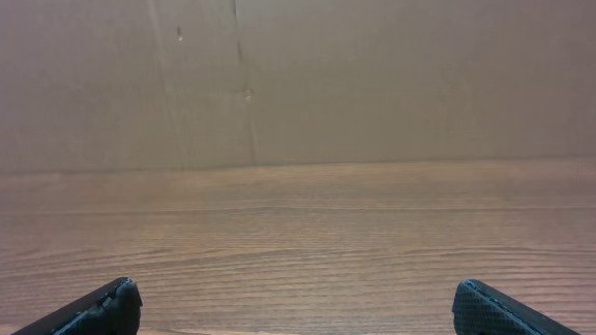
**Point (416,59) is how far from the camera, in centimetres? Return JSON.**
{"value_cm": 55.4}

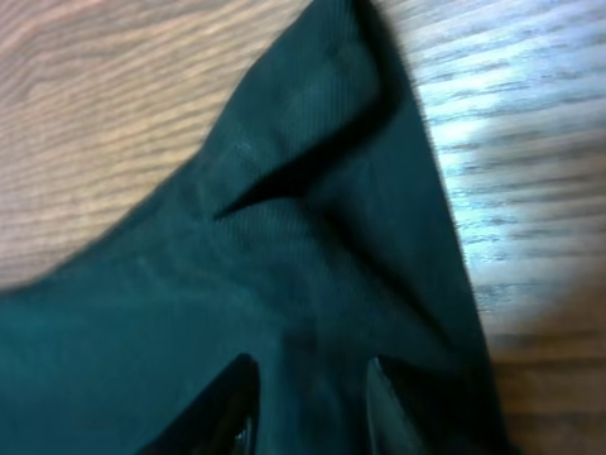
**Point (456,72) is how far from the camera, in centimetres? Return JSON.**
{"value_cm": 8.5}

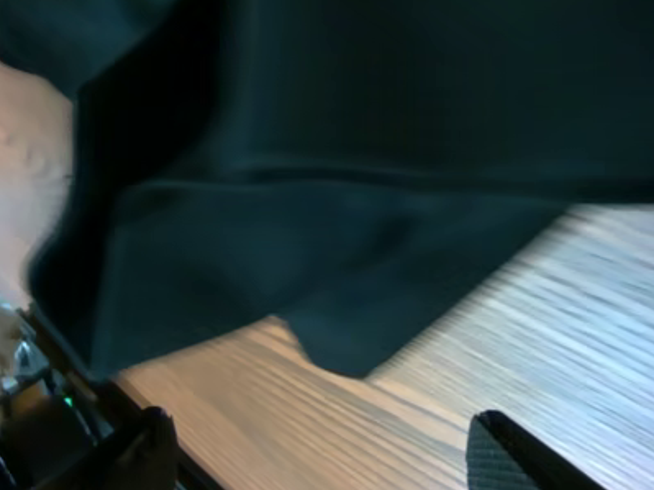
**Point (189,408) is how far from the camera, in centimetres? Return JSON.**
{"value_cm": 37.1}

